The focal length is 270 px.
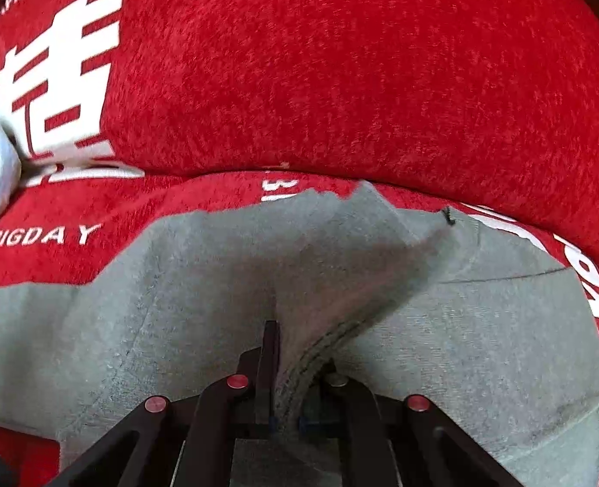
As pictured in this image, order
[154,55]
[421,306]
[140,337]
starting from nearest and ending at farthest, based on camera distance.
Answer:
[140,337], [421,306], [154,55]

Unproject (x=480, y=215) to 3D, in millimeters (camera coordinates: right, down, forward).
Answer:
(202, -34, 246)

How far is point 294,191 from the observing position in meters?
0.238

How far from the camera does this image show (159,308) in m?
0.136

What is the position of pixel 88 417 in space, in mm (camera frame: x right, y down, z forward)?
(-111, 90, 84)

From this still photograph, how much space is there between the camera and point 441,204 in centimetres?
24.6

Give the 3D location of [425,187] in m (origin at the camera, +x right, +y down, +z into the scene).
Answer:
(0.127, -0.057, 0.242)

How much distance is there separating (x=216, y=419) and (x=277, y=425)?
1.9 cm

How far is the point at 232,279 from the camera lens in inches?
6.14

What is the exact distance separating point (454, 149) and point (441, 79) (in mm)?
65

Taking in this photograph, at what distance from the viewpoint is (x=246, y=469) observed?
0.083 metres

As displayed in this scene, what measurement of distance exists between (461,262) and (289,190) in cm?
16.1

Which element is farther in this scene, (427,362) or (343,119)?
(343,119)

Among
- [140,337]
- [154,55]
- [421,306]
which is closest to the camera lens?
[140,337]

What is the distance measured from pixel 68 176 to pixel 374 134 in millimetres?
388

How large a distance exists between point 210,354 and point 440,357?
126 mm

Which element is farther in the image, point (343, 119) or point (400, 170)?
point (400, 170)

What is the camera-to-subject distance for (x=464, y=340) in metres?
0.134

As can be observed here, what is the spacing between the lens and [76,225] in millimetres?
211

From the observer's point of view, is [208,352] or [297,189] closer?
[208,352]

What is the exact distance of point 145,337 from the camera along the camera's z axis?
0.122m

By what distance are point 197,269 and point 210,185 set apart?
0.126 meters

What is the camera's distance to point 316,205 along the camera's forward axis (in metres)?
0.210
